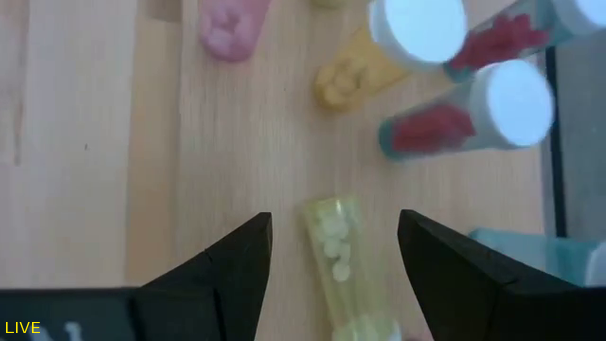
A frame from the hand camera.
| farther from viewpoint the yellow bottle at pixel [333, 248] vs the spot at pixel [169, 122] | The spot at pixel [169, 122] |
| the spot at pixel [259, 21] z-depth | 12.5 cm |
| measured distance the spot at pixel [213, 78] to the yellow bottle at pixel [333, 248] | 8.7 cm |
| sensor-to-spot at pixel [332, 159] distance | 13.7 cm |
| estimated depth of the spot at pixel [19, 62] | 14.1 cm |
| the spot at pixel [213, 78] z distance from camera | 12.3 cm |
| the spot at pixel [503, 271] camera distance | 6.4 cm |
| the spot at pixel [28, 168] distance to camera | 13.9 cm |
